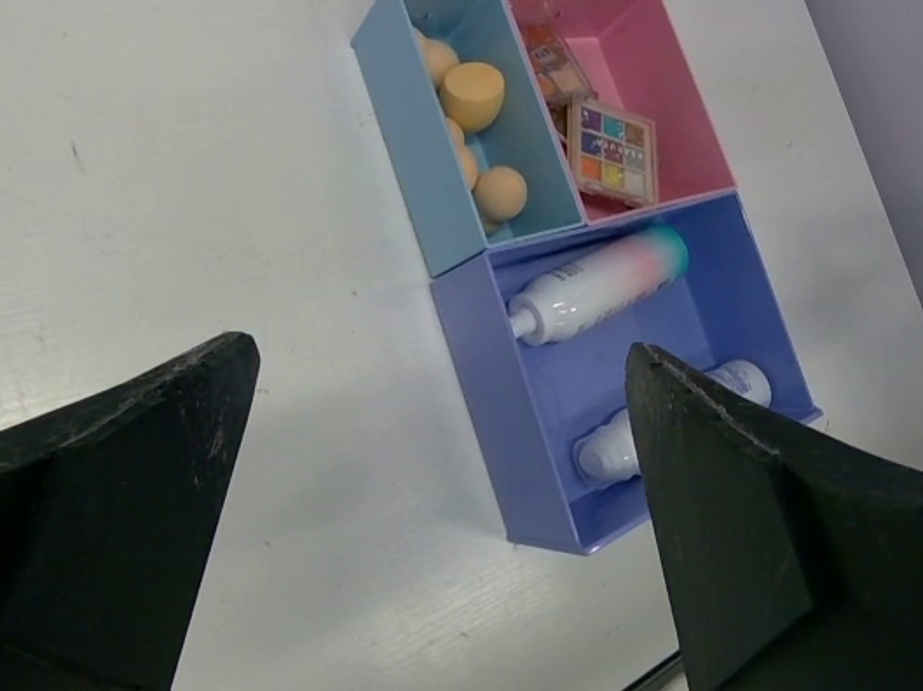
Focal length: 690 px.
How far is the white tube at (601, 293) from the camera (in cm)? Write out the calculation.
True size ~ 4.1 cm
Edge pixels: (583, 256), (612, 314)
Size in pixels = sqrt((612 - 583)**2 + (314 - 256)**2) = 65 px
Distance = focal length * true size / size in pixels = 690 * 4.1 / 65 = 43.5 cm
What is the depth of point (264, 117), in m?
0.40
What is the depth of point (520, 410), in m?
0.37
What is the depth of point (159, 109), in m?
0.37
